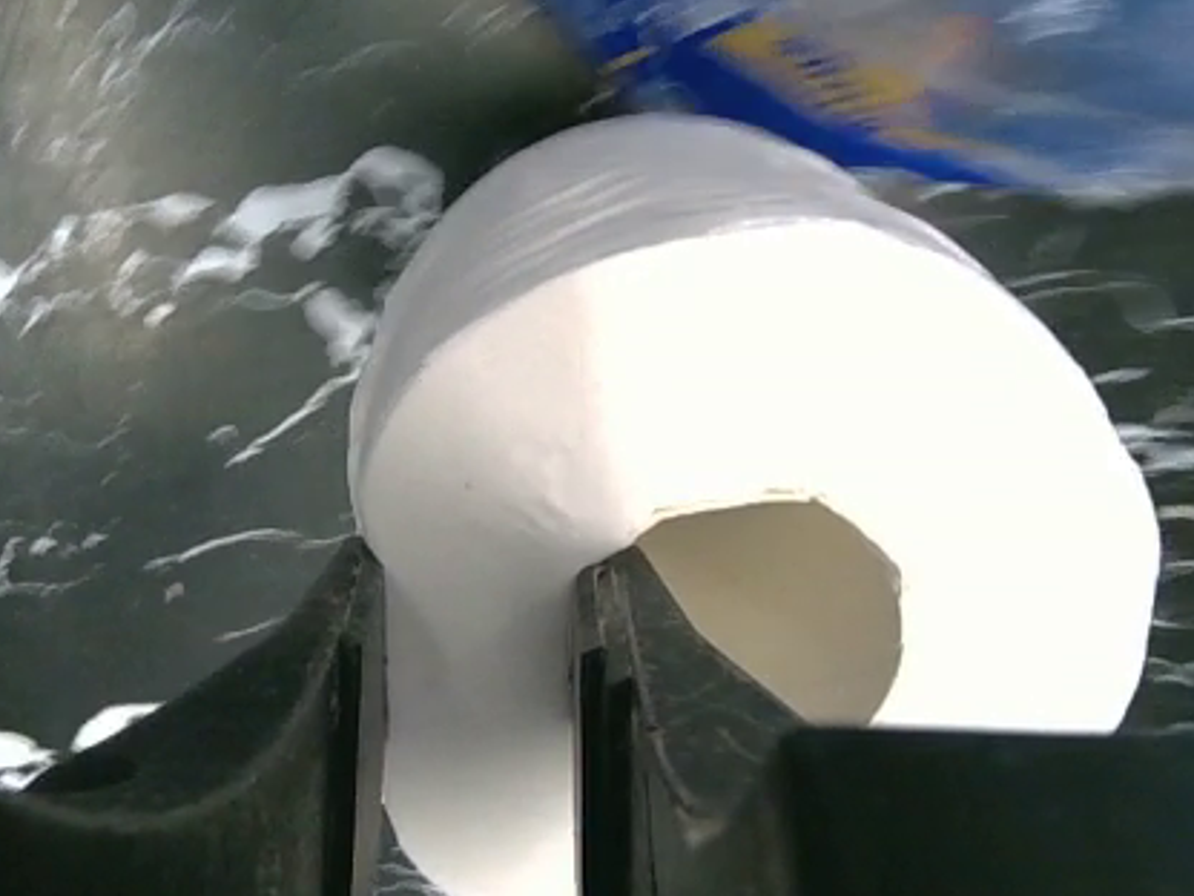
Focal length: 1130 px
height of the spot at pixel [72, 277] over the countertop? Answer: 0mm
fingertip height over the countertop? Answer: 152mm
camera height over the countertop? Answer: 282mm
